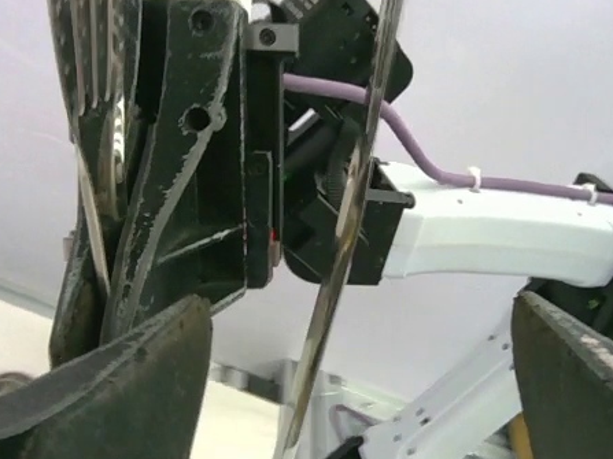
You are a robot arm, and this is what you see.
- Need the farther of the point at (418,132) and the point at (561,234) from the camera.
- The point at (418,132).
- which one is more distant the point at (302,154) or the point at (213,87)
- The point at (302,154).
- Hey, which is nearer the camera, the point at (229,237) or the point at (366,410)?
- The point at (229,237).
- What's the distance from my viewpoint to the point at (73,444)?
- 0.081 metres.
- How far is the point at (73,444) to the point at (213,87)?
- 0.131 metres.
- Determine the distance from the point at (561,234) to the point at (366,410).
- 0.514 metres.
